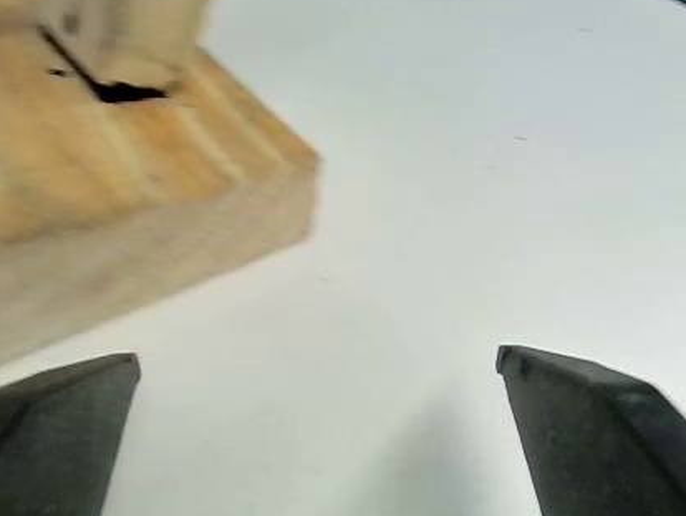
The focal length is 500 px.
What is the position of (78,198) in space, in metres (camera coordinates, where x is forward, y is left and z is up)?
(0.105, 0.055, 0.012)

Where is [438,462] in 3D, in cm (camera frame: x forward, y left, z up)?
(10.1, -2.0, -4.2)

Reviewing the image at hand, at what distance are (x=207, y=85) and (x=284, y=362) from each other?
0.081 meters

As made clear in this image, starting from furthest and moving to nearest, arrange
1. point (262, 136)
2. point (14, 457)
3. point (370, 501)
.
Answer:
point (262, 136) → point (370, 501) → point (14, 457)

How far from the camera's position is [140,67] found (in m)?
0.129

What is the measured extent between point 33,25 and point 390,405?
145 mm

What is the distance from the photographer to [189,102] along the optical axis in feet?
0.447

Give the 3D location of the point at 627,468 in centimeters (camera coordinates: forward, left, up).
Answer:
(6.1, -3.6, -2.6)

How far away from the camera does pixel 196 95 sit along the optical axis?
0.139 meters

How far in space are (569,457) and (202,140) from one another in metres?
0.105

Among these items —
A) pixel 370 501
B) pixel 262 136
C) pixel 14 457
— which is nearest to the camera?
pixel 14 457

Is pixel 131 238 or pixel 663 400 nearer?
pixel 663 400

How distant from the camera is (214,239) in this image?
0.399ft

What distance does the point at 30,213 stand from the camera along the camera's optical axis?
100 millimetres

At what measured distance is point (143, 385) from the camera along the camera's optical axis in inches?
4.04

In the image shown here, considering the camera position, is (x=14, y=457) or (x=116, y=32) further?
(x=116, y=32)

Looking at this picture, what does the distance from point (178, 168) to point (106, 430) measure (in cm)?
6.1

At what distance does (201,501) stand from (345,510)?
0.027 m

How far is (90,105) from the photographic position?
0.127 meters

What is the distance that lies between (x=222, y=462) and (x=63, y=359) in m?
0.040

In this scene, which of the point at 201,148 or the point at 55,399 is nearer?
the point at 55,399

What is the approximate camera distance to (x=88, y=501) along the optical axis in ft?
0.252

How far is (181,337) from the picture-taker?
111 millimetres
